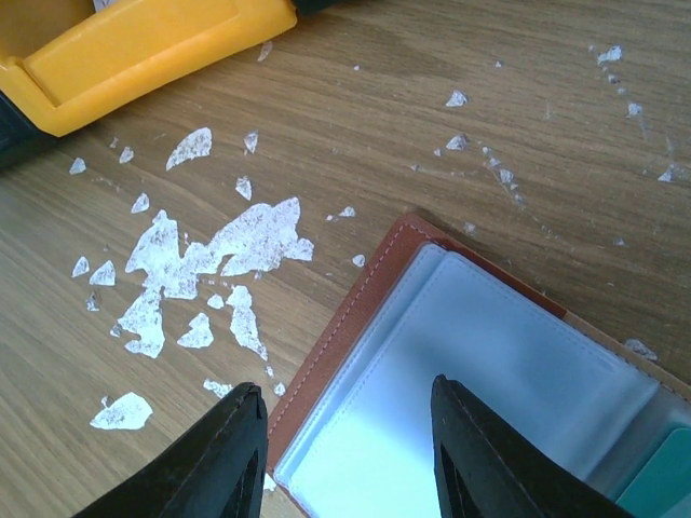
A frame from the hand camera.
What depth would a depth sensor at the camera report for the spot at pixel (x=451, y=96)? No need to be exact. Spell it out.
fourteen centimetres

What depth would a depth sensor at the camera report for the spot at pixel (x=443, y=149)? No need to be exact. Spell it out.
fourteen centimetres

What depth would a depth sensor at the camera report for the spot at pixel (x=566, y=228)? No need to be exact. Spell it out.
twelve centimetres

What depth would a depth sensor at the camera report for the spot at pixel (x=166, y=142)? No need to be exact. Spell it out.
nineteen centimetres

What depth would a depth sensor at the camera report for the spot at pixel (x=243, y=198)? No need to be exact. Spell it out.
seventeen centimetres

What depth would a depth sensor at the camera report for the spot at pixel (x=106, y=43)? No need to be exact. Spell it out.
fifteen centimetres

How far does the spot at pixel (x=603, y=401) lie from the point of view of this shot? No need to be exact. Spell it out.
eleven centimetres

